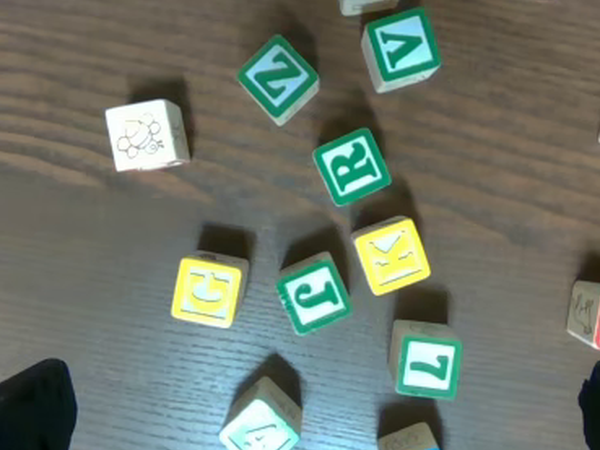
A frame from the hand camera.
If pixels are streamed from the bottom row upward, does the green-framed cube at (278, 77) arrive before the yellow cube at (387, 242)?
no

If the screen darkens row by row starting at the top, which of the green-framed cube at (278, 77) or the yellow cube at (387, 242) goes dark first?
the green-framed cube

Suppose the robot picks up the green-framed cube at (278, 77), then the yellow cube at (387, 242). Which way does its hand move between the picks, right or left?
right

Printed on a clear overhead transparency and flipped over, which side of the green-framed cube at (278, 77) would the yellow cube at (387, 242) show up on, left or right?
left

